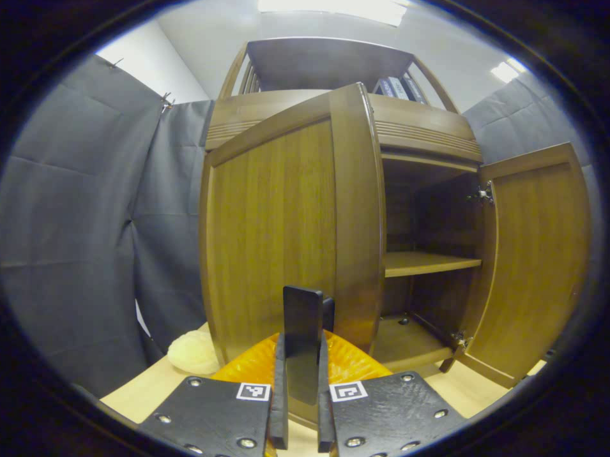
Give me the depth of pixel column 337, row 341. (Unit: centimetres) 9.6 centimetres
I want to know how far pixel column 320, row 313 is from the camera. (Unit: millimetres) 94 millimetres
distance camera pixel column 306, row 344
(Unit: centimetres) 9.3 centimetres
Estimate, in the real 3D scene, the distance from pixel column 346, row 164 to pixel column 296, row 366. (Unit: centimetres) 13.8 centimetres
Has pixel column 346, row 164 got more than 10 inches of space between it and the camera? no
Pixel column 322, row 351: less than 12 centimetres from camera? yes
